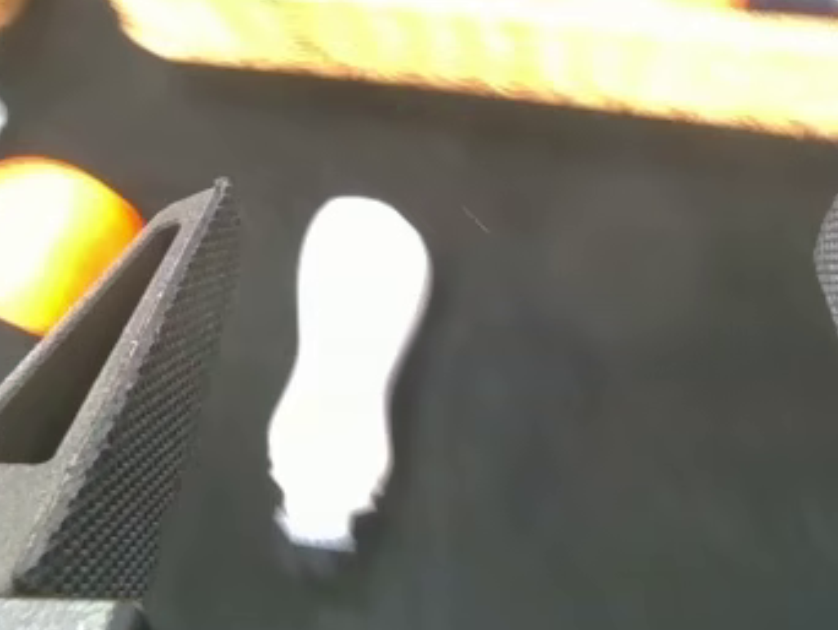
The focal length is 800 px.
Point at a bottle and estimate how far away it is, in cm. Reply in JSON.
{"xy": [363, 270], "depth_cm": 34.0}
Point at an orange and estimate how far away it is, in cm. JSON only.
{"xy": [37, 231], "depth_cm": 32.3}
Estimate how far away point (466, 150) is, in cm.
39.7
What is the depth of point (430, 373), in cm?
35.4
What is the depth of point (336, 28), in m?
0.382
